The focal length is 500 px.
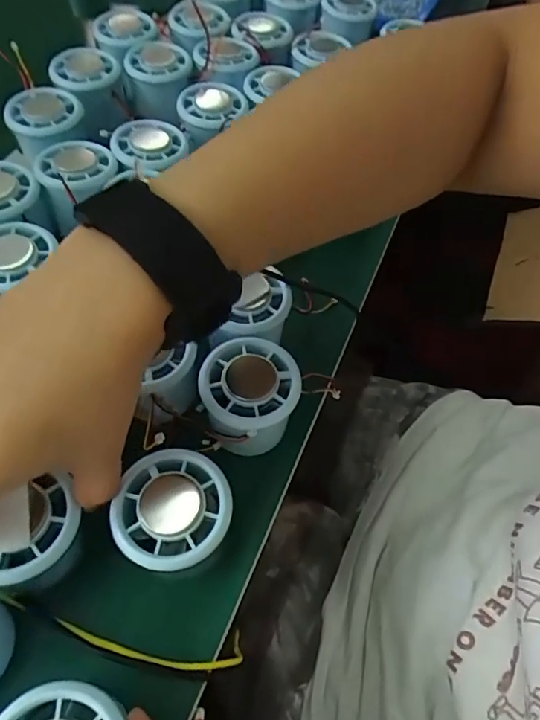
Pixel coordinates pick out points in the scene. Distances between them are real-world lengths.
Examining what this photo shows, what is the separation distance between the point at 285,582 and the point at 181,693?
0.191 meters

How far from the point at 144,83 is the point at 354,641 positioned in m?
0.484

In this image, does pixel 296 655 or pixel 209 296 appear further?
pixel 296 655

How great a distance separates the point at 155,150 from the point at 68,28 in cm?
51.6

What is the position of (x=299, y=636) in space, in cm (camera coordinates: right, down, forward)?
(2.4, 22.4, 40.7)

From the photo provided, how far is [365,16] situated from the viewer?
1.688 ft

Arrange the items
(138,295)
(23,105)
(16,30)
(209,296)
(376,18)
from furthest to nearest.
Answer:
1. (16,30)
2. (376,18)
3. (23,105)
4. (209,296)
5. (138,295)

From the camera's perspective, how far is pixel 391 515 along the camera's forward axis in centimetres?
42.7

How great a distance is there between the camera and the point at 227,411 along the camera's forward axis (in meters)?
0.273

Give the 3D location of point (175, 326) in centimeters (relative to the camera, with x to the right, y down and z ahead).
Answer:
(-3.5, -1.3, 18.9)

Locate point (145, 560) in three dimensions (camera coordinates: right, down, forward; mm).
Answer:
(-57, 92, 230)

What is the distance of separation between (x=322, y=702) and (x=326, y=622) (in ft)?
0.175

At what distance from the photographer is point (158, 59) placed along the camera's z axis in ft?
1.440

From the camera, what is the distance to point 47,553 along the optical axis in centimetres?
22.6

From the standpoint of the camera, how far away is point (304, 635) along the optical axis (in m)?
0.407

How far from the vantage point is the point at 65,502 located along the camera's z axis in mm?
236

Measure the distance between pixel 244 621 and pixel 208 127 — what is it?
400 millimetres

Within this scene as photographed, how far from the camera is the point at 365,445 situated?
49.5cm

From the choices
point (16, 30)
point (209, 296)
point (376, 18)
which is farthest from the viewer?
point (16, 30)

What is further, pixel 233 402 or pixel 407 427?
pixel 407 427

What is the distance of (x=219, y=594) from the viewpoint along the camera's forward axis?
11.38 inches

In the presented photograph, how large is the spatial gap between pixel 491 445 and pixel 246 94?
356 mm

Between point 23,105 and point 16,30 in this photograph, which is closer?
point 23,105
